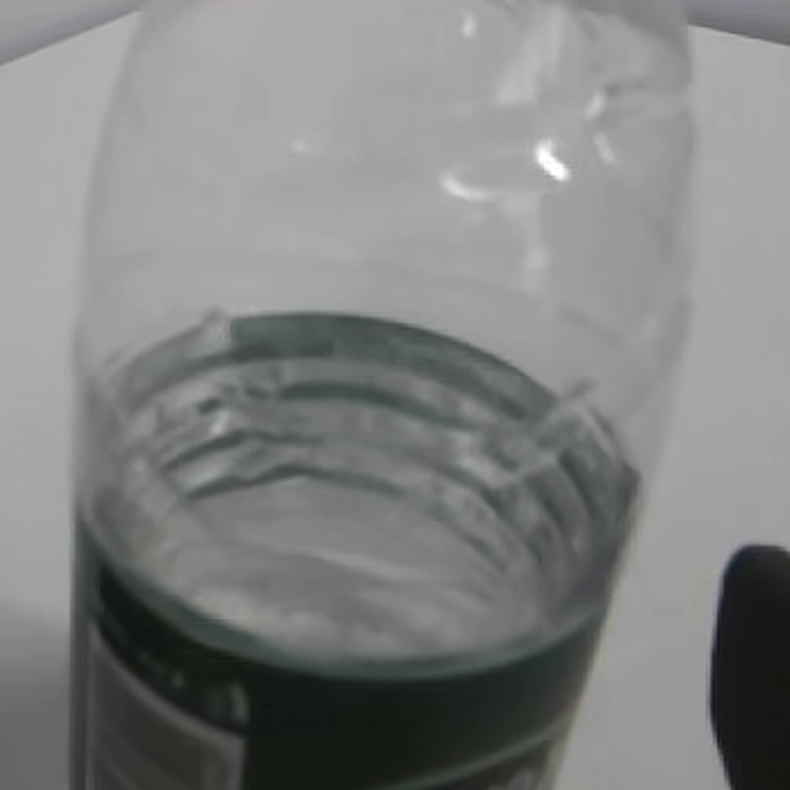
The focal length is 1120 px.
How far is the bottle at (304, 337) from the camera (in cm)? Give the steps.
Actual size: about 16.7 cm
Endpoints: (78, 332), (681, 346)
Apparent size = sqrt((681 - 78)^2 + (346 - 332)^2) = 603 px
Distance = focal length * actual size / apparent size = 1120 * 16.7 / 603 = 31.0 cm
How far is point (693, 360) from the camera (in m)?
0.311
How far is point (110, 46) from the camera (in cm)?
46.2
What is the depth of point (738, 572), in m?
0.112
